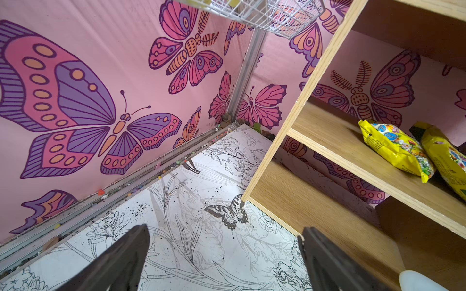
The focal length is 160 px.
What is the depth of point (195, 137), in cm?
52.5
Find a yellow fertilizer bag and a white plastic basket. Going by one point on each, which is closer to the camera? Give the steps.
Yellow fertilizer bag: pixel (394, 144), depth ≈ 23.8 cm
White plastic basket: pixel (284, 17), depth ≈ 21.1 cm
Depths: 21.1 < 23.8
Answer: white plastic basket
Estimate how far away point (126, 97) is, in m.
0.259
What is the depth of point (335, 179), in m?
0.499
